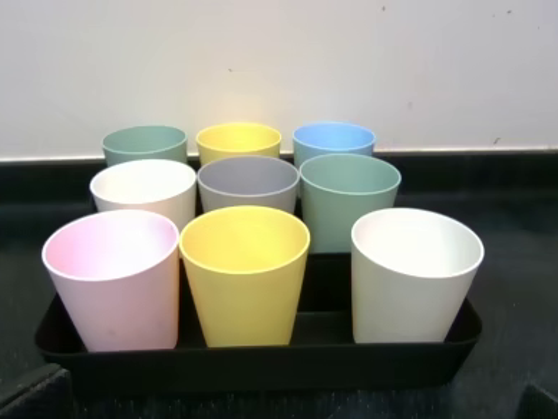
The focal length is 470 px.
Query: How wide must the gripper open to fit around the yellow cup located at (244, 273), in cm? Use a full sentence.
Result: Side to side, the width of the yellow cup located at (244, 273) is about 6.5cm.
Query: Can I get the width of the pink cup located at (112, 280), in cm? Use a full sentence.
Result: Side to side, the width of the pink cup located at (112, 280) is about 6.7cm.
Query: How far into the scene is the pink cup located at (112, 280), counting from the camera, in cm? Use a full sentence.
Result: The pink cup located at (112, 280) lies at roughly 23.7cm from the camera.
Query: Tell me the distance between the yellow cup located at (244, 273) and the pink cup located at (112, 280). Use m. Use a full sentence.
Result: The Euclidean distance from the yellow cup located at (244, 273) to the pink cup located at (112, 280) measures 0.067m.
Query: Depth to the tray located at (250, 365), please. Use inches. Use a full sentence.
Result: The tray located at (250, 365) lies at roughly 10.7in from the camera.
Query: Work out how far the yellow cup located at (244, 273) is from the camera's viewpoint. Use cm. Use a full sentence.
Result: The yellow cup located at (244, 273) appears at a camera distance of 24.3cm.
